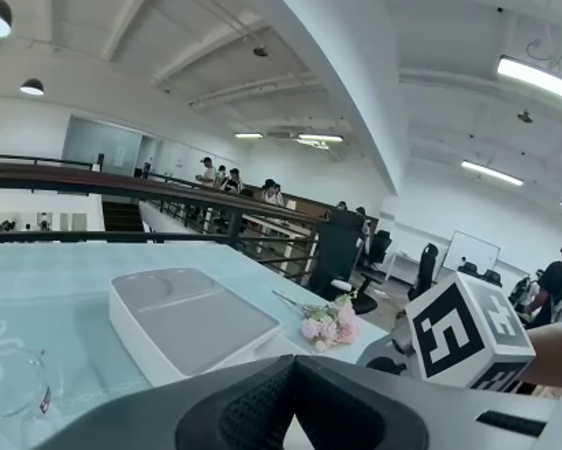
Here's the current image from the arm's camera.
(1) What's the depth of the box lid at (188, 323) in this frame?
A: 33.0 inches
B: 18.9 inches
C: 10.8 inches
D: 57.6 inches
Solution: C
(2) Checking: how far is the surface at (260, 327) from my camera right now?
A: 20.8 inches
B: 12.6 inches
C: 4.6 inches
D: 7.6 inches
Solution: B
(3) Tell me which of the surface at (468, 194) and the surface at (264, 316) is more distant from the lens.
A: the surface at (264, 316)
B: the surface at (468, 194)
Solution: B
(4) Depth of the surface at (420, 297) from the viewer?
A: 5.7 inches
B: 3.9 inches
C: 8.3 inches
D: 12.1 inches
Solution: A
(5) Next: depth of the surface at (389, 270) minus depth of the surface at (296, 216).
A: 125.2 inches
B: 67.3 inches
Solution: A
(6) How far does the surface at (367, 99) lie from the point of view of this shot?
A: 164.2 inches
B: 86.1 inches
Solution: B
(7) Judging from the image, how far is the surface at (468, 194) from the box lid at (188, 323)?
A: 162.6 inches
B: 257.5 inches
C: 645.8 inches
D: 407.8 inches
Solution: B
